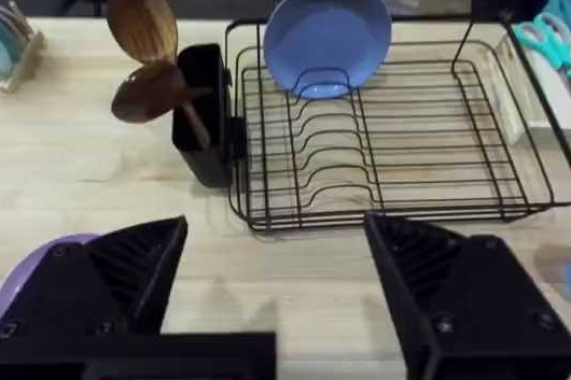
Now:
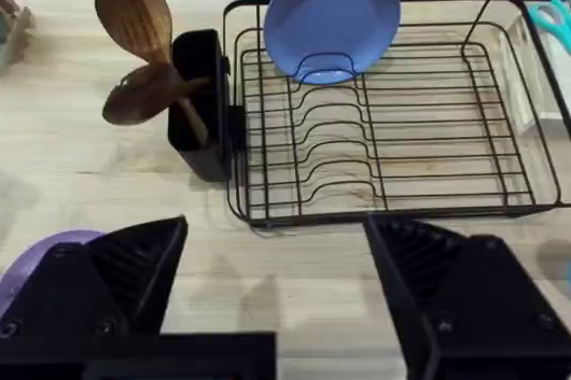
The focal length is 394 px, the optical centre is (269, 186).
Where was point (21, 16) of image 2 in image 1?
[34, 39]
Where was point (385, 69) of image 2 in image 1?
[379, 84]
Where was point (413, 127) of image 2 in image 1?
[407, 137]
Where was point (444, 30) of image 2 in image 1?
[434, 49]
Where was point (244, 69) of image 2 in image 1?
[244, 85]
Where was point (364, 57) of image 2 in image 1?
[359, 72]
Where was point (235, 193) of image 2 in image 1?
[236, 196]
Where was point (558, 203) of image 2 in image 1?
[551, 203]
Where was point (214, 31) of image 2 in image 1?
[218, 45]
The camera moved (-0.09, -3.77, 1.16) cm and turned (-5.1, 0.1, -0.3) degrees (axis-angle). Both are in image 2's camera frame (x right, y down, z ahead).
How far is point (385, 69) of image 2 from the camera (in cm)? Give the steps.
Same point in image 1: (379, 84)
Lens distortion: small
Without the rotation = (379, 84) rotated by (5.1, -0.1, 0.3) degrees = (382, 46)
Disparity in y = 46 - 69 = -23 px
Pixels from centre = 46 - 186 = -140 px
Depth = (focal length * move down - pixels from centre * move ahead) / disparity = (394 * (-3.77) - (-140) * 1.16) / (-23) = (-1485.38 - (-162.4)) / (-23) = -1322.98 / (-23) = 57.5 cm
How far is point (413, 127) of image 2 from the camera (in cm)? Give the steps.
Same point in image 1: (407, 137)
Lens distortion: small
Without the rotation = (407, 137) rotated by (5.1, -0.1, 0.3) degrees = (409, 102)
Disparity in y = 102 - 127 = -25 px
Pixels from centre = 102 - 186 = -84 px
Depth = (focal length * move down - pixels from centre * move ahead) / disparity = (394 * (-3.77) - (-84) * 1.16) / (-25) = (-1485.38 - (-97.44)) / (-25) = -1387.94 / (-25) = 55.5 cm
